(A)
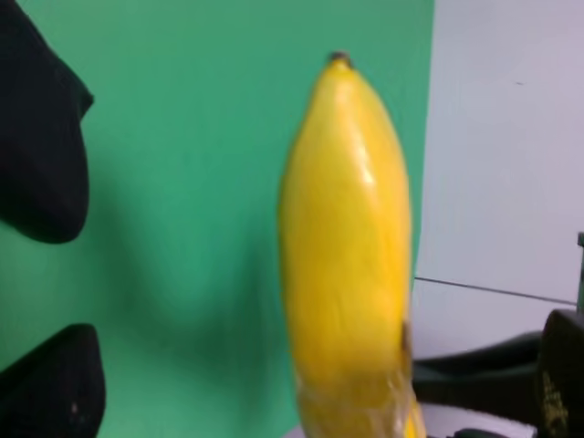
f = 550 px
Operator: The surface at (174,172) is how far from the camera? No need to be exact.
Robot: Roughly 29 centimeters.
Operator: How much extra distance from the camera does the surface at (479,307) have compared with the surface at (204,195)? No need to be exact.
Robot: Roughly 31 centimeters.
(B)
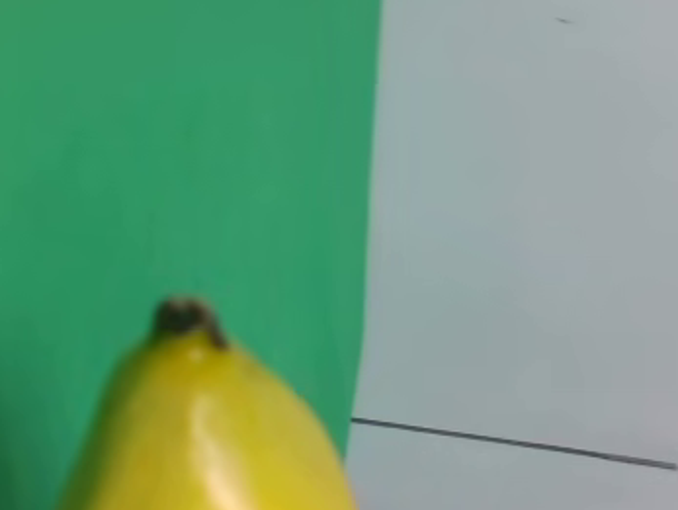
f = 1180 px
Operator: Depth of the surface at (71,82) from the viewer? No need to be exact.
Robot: Roughly 35 centimeters.
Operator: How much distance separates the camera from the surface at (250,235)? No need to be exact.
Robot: Roughly 48 centimeters.
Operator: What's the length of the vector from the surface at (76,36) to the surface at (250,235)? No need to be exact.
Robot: Roughly 15 centimeters.
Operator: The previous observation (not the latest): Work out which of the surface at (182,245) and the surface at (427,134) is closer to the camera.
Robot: The surface at (182,245).
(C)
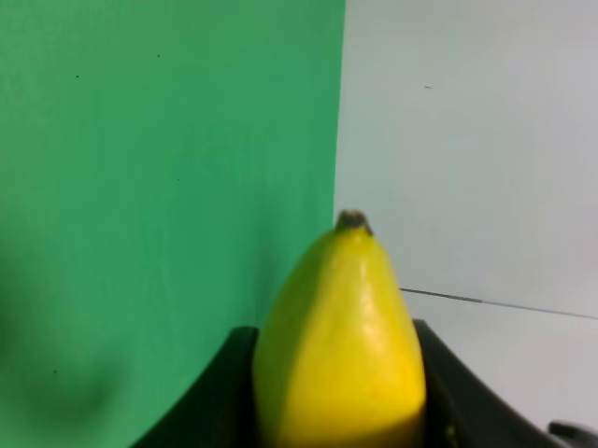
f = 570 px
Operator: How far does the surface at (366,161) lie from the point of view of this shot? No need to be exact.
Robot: Roughly 62 centimeters.
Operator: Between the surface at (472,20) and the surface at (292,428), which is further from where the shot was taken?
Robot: The surface at (472,20).
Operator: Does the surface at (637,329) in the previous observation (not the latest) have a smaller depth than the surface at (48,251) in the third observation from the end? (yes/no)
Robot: No.
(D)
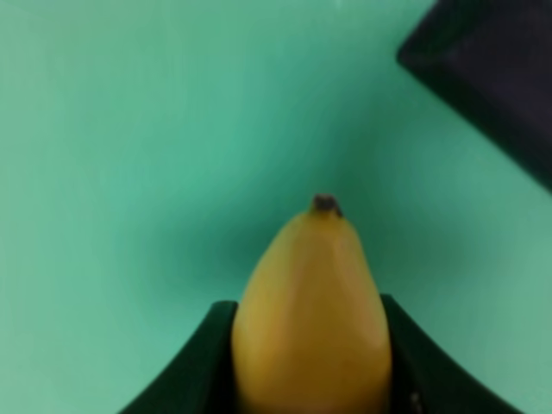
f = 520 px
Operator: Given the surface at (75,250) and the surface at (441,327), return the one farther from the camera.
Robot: The surface at (441,327).
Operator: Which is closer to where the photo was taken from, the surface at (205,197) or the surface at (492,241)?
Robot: The surface at (205,197).
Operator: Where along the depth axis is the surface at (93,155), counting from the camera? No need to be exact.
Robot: Roughly 23 centimeters.
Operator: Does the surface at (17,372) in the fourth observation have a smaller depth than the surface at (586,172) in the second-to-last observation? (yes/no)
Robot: Yes.
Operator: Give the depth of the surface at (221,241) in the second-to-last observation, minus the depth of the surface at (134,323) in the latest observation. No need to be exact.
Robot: 15 centimeters.
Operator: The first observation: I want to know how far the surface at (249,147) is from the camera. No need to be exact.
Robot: Roughly 34 centimeters.
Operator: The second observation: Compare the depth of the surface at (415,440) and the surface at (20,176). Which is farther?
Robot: The surface at (415,440).
